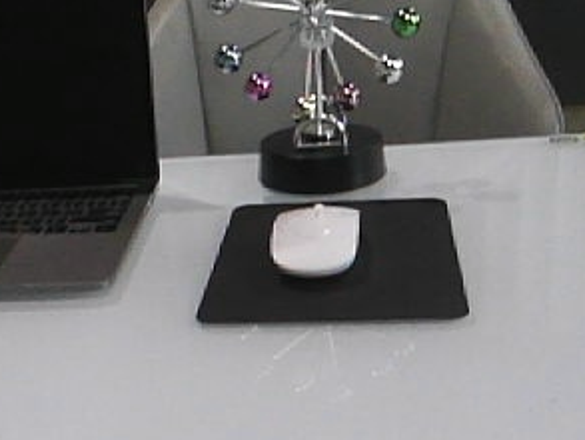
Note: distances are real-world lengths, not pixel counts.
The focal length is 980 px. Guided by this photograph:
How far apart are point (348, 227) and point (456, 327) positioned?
4.65 inches

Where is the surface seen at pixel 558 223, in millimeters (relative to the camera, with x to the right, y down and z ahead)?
(184, 3, 704)

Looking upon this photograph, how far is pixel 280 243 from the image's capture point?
25.25 inches

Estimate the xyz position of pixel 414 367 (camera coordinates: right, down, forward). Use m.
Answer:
(0.065, 0.078, 0.525)

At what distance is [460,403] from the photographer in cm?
48.9

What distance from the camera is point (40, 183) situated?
2.698 ft

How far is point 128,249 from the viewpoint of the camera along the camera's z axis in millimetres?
686

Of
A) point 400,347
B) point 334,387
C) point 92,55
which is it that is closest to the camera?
point 334,387

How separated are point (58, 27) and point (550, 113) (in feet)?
1.452

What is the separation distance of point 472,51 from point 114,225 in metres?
0.422

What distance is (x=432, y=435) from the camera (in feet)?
1.520

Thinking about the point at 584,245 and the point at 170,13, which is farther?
the point at 170,13

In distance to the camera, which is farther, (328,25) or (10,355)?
(328,25)

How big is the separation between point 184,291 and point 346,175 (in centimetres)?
21.2

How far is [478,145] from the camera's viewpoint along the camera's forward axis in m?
0.877

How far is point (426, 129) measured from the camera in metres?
1.019

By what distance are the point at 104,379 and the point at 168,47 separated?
1.690 feet

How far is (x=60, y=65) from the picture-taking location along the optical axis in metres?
0.803

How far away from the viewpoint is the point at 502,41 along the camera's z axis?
956 mm

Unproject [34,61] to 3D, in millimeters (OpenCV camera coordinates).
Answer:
(-211, -130, 803)

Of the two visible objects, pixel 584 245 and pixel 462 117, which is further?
pixel 462 117

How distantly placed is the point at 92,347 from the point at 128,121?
0.949ft

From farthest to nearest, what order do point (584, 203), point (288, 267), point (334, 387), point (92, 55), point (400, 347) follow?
point (92, 55) → point (584, 203) → point (288, 267) → point (400, 347) → point (334, 387)
